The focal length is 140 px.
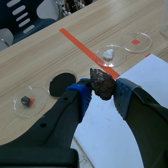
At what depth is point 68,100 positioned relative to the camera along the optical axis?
4.04 inches

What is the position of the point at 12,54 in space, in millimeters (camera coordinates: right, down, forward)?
(-257, -107, 510)

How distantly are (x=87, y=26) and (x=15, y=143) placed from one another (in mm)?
517

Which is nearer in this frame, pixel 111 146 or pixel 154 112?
pixel 154 112

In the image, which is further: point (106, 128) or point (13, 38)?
point (13, 38)

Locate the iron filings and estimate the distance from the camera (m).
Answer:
(62, 83), 0.378 m

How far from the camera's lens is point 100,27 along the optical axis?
1.638 ft

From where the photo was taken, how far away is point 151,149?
8.8 cm

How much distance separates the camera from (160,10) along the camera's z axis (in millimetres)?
493

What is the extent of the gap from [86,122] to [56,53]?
0.267 metres

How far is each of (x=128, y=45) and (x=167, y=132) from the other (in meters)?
0.385

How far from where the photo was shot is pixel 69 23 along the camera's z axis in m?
0.559

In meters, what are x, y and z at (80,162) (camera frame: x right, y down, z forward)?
(-0.006, 0.142, 0.244)

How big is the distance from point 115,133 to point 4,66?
421 millimetres

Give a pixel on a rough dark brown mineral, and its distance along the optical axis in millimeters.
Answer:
[102, 83], 133 millimeters

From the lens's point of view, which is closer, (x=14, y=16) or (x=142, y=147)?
(x=142, y=147)

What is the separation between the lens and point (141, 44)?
0.410 meters

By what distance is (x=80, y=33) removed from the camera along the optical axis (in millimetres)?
502

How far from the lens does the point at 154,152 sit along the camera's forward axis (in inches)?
3.34
